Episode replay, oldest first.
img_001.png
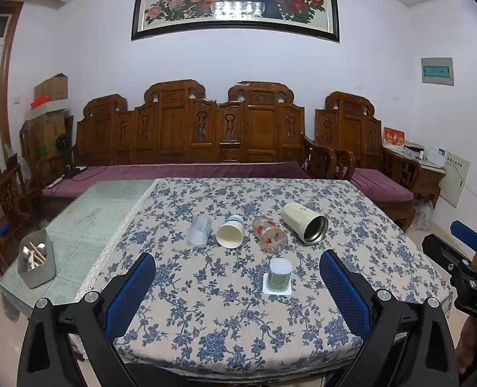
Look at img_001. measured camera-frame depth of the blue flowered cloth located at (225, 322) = 12.9 in
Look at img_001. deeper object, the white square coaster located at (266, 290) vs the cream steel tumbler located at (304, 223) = The cream steel tumbler
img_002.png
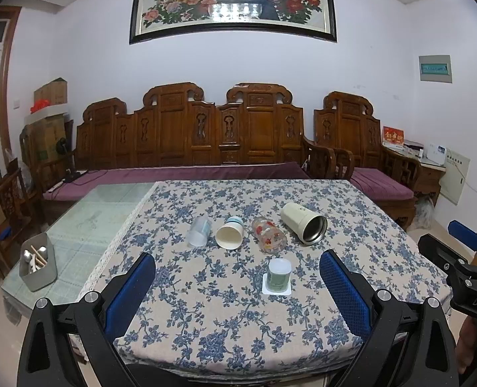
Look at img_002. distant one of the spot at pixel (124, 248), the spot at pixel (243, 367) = The spot at pixel (124, 248)
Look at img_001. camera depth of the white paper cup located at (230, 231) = 20.4 in
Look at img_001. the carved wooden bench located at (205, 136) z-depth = 61.4 in
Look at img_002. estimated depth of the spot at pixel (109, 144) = 61.3 in
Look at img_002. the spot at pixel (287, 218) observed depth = 23.0 in
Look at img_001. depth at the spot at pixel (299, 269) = 17.8 in
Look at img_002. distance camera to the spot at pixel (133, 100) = 59.0 in
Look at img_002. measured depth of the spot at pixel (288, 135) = 61.4 in
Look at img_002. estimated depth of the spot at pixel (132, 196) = 32.2 in
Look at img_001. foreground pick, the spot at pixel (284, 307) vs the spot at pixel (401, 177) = The spot at pixel (284, 307)
